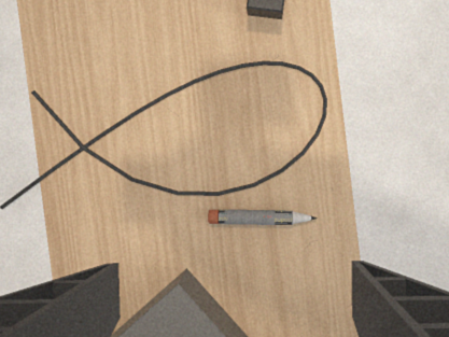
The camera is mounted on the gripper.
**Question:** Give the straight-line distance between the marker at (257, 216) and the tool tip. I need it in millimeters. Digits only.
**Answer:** 253

